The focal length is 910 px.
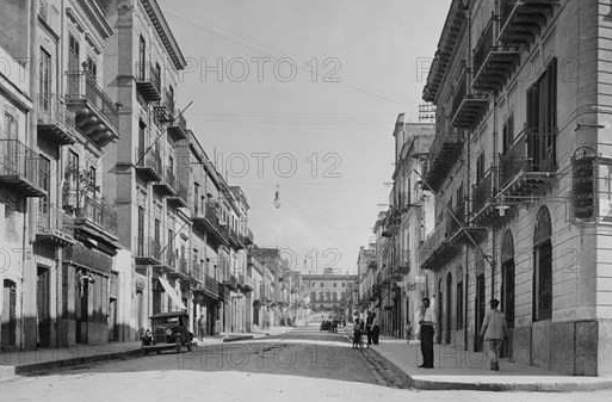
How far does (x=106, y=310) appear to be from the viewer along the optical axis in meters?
34.1

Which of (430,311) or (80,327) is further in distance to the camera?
(80,327)

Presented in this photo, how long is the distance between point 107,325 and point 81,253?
17.5 feet

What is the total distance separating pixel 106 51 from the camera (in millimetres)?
37138

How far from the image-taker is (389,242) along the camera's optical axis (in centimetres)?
6460

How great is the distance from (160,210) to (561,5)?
96.7ft

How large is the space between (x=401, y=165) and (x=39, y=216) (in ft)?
103

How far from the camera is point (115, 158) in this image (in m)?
37.1

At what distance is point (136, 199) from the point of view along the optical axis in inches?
1495

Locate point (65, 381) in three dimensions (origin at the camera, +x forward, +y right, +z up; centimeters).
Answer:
(1499, -399, -298)

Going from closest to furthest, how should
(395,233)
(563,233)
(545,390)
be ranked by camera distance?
(545,390) < (563,233) < (395,233)

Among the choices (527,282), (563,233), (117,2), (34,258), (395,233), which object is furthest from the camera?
(395,233)

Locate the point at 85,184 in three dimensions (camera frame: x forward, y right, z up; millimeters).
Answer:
(30920, -7548, 571)

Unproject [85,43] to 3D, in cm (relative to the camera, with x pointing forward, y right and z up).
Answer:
(3159, -772, 551)

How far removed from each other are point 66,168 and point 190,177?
23.3 metres

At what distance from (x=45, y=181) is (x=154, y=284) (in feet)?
50.6

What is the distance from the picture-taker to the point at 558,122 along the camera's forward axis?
17.0 meters

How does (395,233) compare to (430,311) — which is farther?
(395,233)

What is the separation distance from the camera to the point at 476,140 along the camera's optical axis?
1091 inches

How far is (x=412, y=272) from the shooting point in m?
49.8

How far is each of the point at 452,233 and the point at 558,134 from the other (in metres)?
12.4

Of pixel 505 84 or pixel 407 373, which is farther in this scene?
pixel 505 84

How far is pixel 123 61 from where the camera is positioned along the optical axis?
37.3 meters
